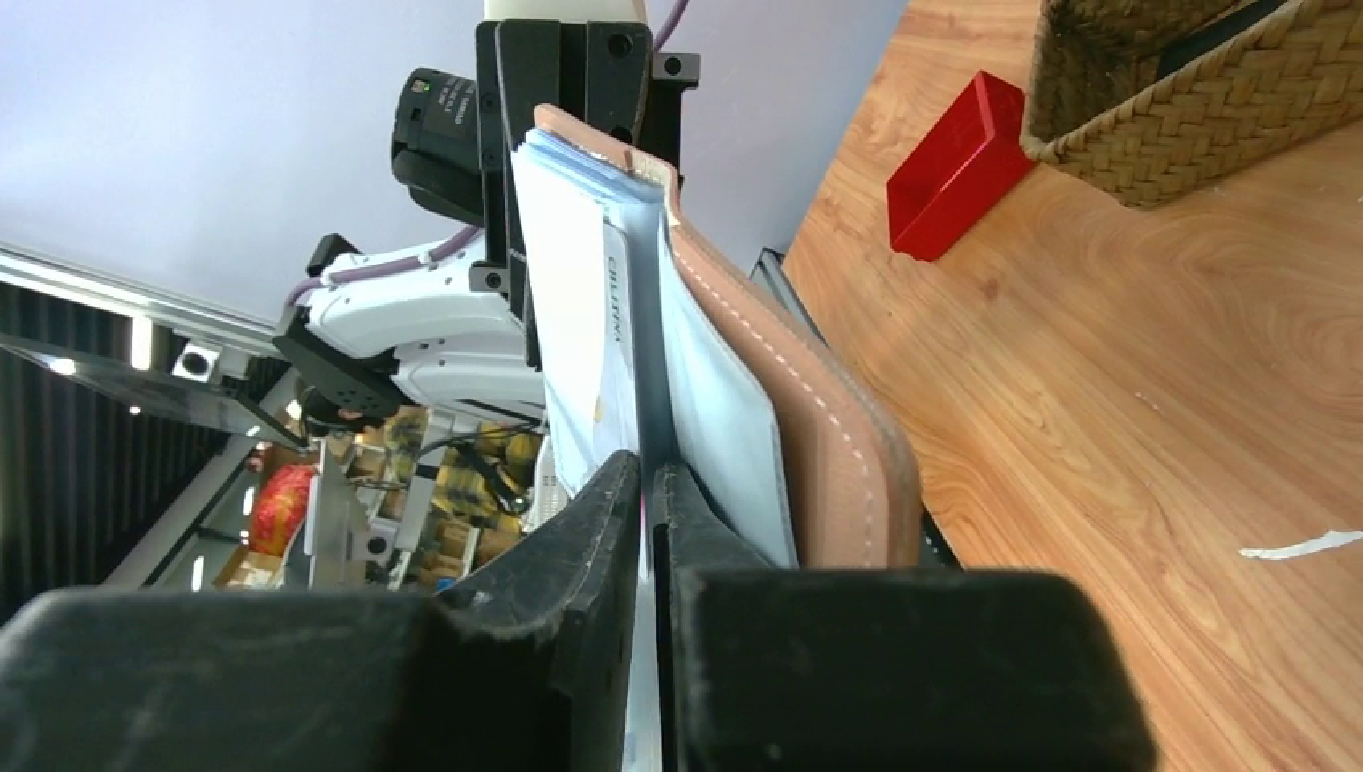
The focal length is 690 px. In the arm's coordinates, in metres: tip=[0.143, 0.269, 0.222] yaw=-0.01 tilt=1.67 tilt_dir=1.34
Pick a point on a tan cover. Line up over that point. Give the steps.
Tan cover: pixel (844, 446)
Where the gripper would land: (1324, 678)
Gap right in the image: about 0.046 m (measured in the arm's xy plane; from this camera angle, the point appears left of the landing spot)
Gap up in the image: about -0.035 m (measured in the arm's xy plane; from this camera angle, the point appears above the landing spot)
Image right, in the arm's axes = (cos(yaw), sin(yaw)) = (cos(-0.01), sin(-0.01)) = (1.000, -0.010)
Image up, in the arm's axes = (-sin(yaw), cos(yaw)) = (0.010, 1.000)
Move = gap right * image right + gap up * image up = 0.046 * (1.000, -0.010) + (-0.035) * (0.010, 1.000) = (0.046, -0.035) m
Goal = tip + move = (0.143, 0.269) + (0.046, -0.035) = (0.189, 0.234) m
Distance to move = sqrt(0.046^2 + (-0.035)^2) = 0.058 m
Lined up before the move (within 0.02 m)? 0.058 >= 0.02, so no
